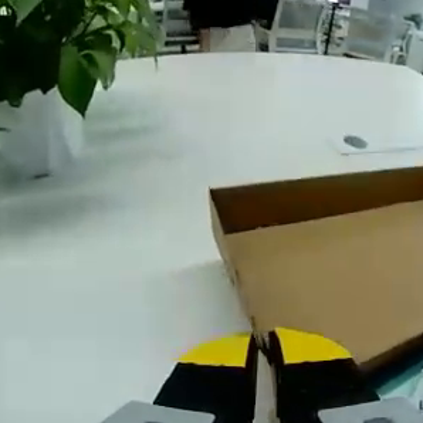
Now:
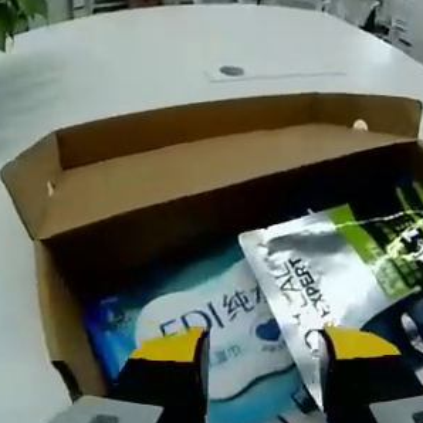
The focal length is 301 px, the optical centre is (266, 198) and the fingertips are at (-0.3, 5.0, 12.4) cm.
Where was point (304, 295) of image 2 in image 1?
out of view
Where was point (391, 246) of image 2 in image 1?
out of view
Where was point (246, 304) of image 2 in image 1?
out of view
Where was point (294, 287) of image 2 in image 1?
out of view
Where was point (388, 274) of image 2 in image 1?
out of view
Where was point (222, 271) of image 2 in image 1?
[416, 378]
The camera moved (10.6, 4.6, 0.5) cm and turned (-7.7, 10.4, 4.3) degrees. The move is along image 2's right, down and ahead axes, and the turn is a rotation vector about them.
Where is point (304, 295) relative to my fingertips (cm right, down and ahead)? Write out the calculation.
In image 1: out of view, so can't triangulate
Depth by eye ≈ 15.4 cm
Right of the camera ≈ 2.0 cm
Down from the camera ≈ 5.2 cm
From the fingertips = (right, down, depth) - fingertips = (2.0, 5.2, 15.4) - (-0.3, 5.0, 12.4) = (2.3, 0.2, 3.0) cm
Would the fingertips close on that exact spot? no
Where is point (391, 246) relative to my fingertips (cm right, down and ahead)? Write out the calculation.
In image 1: out of view, so can't triangulate
Depth by eye ≈ 18.4 cm
Right of the camera ≈ 8.2 cm
Down from the camera ≈ 3.1 cm
From the fingertips = (right, down, depth) - fingertips = (8.2, 3.1, 18.4) - (-0.3, 5.0, 12.4) = (8.5, -1.9, 6.0) cm
Would the fingertips close on that exact spot? no
